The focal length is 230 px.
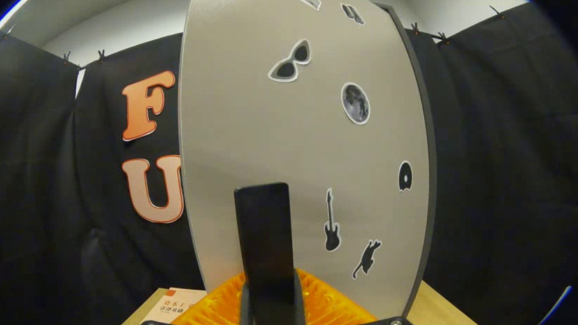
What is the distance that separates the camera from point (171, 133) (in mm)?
747

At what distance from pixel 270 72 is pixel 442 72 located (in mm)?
1062

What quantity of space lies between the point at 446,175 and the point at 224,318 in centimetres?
102.1

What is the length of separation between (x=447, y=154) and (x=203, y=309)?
3.400ft

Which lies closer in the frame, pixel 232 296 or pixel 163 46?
pixel 232 296

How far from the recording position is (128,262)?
2.442 ft

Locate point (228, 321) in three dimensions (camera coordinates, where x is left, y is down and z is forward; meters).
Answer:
(0.026, 0.081, 0.076)

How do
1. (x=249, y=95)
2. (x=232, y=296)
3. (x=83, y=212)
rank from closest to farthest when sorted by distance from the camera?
(x=232, y=296)
(x=249, y=95)
(x=83, y=212)

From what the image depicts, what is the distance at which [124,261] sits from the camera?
74.0 cm

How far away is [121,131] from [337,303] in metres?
1.002

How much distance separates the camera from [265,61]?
0.150 meters

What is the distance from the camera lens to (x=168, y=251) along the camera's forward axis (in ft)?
2.465

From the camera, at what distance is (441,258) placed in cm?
79.8

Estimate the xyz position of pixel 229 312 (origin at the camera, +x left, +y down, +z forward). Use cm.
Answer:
(2.7, 8.2, 8.4)

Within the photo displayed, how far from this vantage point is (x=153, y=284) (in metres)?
0.754

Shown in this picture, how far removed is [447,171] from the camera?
813 millimetres

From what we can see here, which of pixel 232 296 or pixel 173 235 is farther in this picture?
pixel 173 235

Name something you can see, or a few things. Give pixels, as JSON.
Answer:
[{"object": "printed booklet", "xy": [175, 307]}, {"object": "flat black handle", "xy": [264, 230]}, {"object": "shoe cabinet door", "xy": [270, 126]}]
